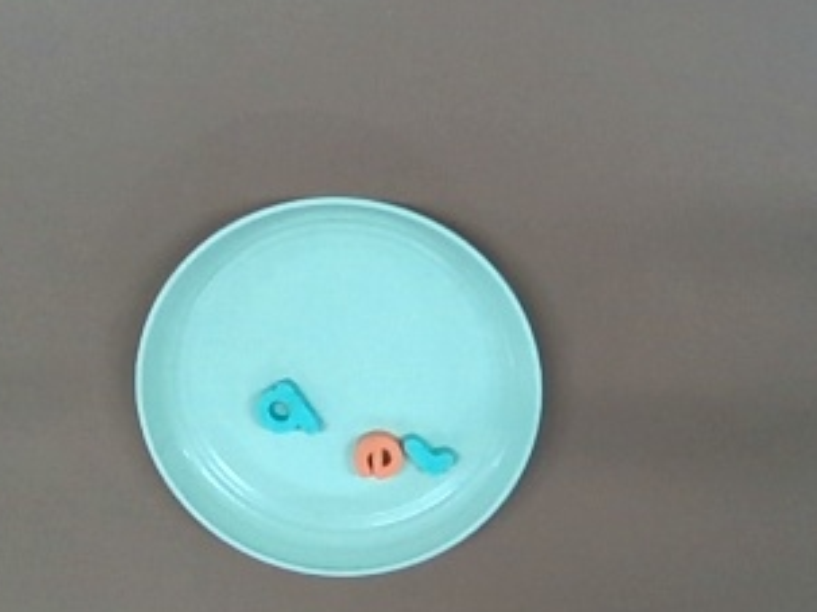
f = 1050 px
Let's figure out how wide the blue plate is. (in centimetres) Somewhere near 19.8 cm.
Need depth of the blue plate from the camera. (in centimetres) It's about 52.2 cm away.
